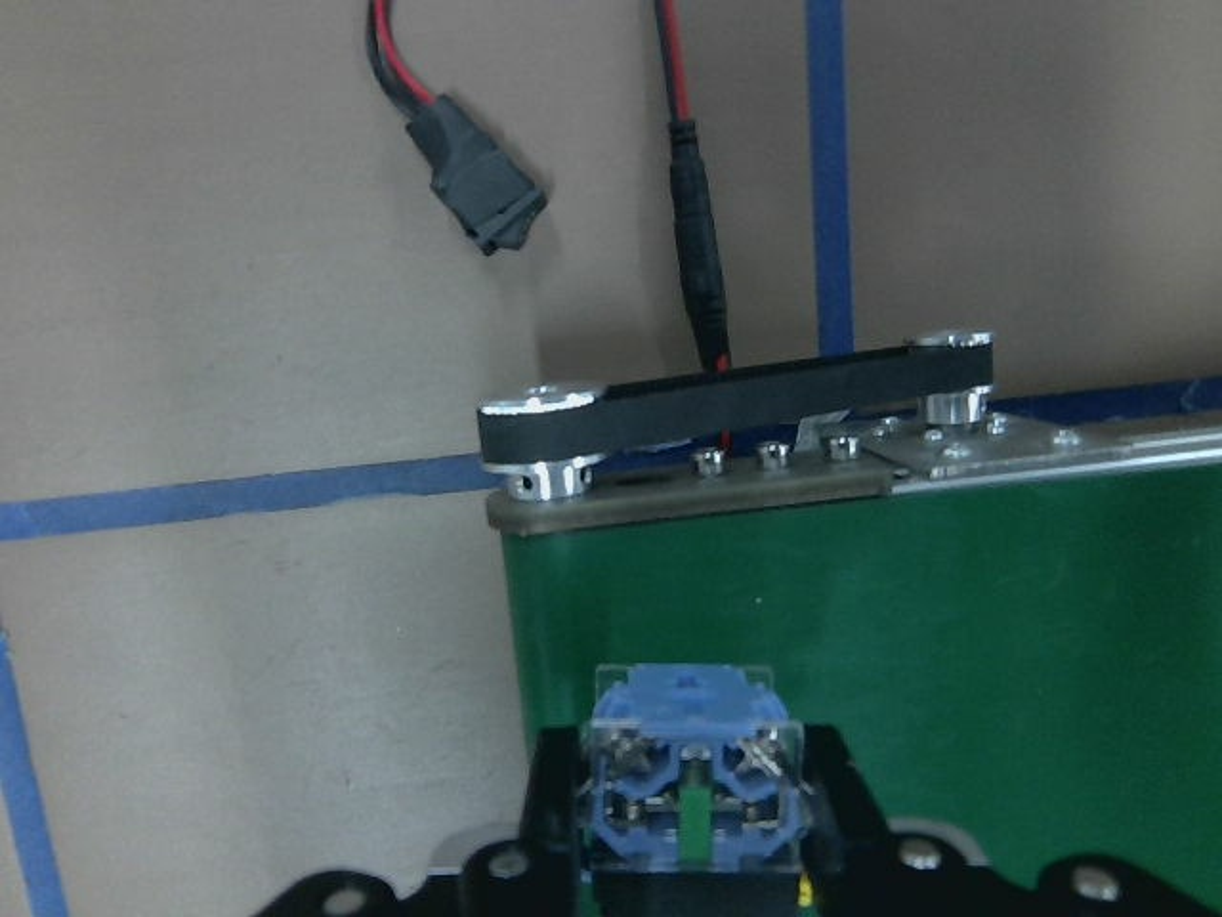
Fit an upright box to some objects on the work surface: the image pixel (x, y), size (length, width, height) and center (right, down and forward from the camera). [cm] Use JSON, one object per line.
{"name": "black cable connector", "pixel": [491, 197], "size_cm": [3.8, 2.0, 1.6], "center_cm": [-3.5, -7.0, 22.3]}

